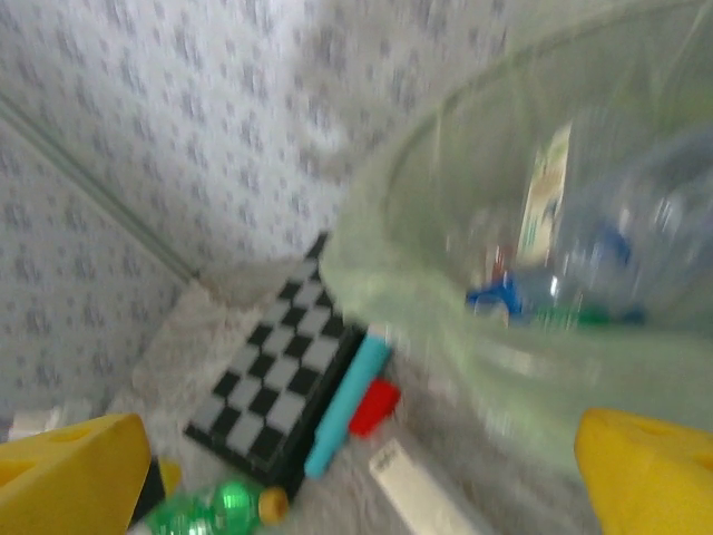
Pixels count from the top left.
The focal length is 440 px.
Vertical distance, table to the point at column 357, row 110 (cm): 21.9
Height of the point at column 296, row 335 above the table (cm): 4.1
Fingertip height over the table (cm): 33.9
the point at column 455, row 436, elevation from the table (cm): 0.0
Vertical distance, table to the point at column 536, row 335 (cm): 28.7
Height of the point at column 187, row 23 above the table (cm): 37.9
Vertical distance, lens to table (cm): 42.0
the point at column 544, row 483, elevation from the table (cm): 0.0
